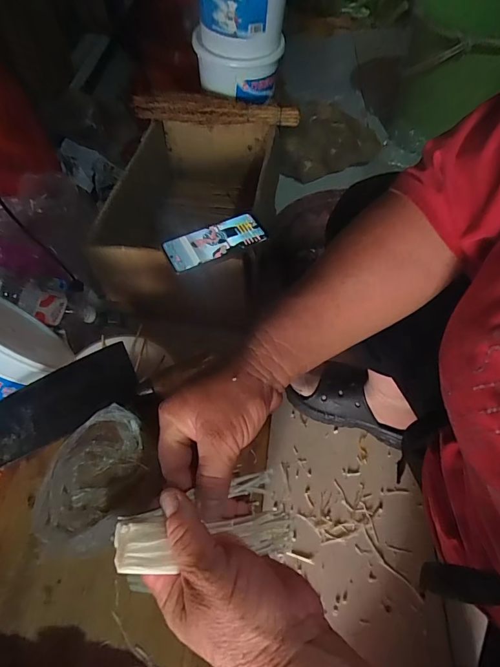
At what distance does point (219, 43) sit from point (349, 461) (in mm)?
816

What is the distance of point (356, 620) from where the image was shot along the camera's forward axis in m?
0.555

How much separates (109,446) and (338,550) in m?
0.409

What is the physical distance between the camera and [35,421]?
42.9 cm

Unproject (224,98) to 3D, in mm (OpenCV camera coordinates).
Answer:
(-52, -479, 785)

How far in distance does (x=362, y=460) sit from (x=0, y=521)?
53.2cm

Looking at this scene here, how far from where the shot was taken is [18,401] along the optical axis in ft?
1.466

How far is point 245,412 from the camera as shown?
0.259 m

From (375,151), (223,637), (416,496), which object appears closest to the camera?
(223,637)

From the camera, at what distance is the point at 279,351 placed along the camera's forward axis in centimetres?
27.5

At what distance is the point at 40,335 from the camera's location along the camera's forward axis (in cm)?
58.0

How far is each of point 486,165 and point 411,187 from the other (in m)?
0.050

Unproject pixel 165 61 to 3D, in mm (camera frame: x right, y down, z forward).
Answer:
(-225, -726, 1029)

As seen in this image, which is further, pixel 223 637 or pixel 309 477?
pixel 309 477

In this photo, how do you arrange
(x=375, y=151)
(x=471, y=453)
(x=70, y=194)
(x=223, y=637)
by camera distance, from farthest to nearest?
1. (x=375, y=151)
2. (x=70, y=194)
3. (x=471, y=453)
4. (x=223, y=637)

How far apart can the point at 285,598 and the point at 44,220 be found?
623 mm

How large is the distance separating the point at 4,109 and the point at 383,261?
764mm

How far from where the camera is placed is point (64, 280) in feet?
2.452

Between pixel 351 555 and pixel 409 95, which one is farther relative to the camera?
pixel 409 95

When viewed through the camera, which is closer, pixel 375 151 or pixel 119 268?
pixel 119 268

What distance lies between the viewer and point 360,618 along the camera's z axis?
555 mm

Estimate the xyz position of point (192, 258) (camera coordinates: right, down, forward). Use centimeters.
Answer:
(-8.7, -11.4, 58.8)

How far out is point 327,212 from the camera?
0.870m
